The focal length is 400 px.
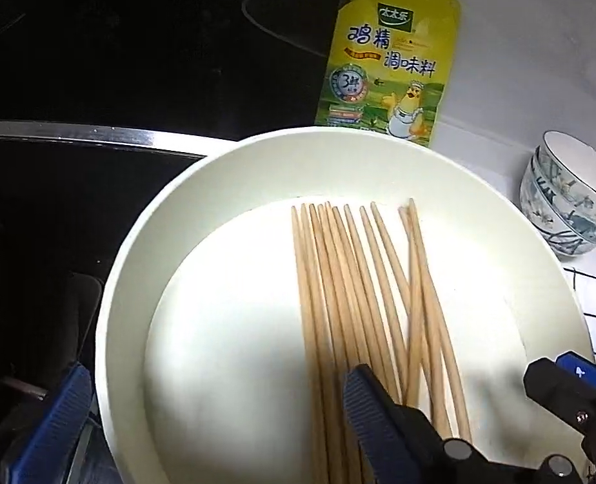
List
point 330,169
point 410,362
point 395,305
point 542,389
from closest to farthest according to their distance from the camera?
point 542,389
point 410,362
point 395,305
point 330,169

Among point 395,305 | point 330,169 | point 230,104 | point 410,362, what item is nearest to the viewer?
point 410,362

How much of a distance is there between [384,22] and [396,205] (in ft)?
0.547

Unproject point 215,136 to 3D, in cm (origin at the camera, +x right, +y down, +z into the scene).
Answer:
(-7.0, -9.3, 33.3)

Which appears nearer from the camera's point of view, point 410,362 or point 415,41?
point 410,362

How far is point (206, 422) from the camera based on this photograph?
185mm

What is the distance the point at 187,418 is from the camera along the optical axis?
0.601ft

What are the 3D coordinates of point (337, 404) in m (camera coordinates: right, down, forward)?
(0.024, 0.088, 0.205)

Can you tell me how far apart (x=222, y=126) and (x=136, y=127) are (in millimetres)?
81

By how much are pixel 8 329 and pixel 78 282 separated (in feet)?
0.228

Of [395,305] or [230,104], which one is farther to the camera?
[230,104]

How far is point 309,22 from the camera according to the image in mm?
255

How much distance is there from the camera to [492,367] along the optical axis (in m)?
0.240

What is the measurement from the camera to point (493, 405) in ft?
0.734

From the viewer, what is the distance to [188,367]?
0.657 ft

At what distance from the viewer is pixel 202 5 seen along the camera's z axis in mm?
245

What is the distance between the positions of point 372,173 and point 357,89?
4.11 inches

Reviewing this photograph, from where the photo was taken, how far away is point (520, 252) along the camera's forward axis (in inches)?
10.18

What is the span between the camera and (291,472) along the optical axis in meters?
0.179

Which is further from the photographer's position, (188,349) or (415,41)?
(415,41)

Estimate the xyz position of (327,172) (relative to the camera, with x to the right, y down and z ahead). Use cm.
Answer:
(2.2, -5.0, 28.0)

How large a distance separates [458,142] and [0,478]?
1.499 feet

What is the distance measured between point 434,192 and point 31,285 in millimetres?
285
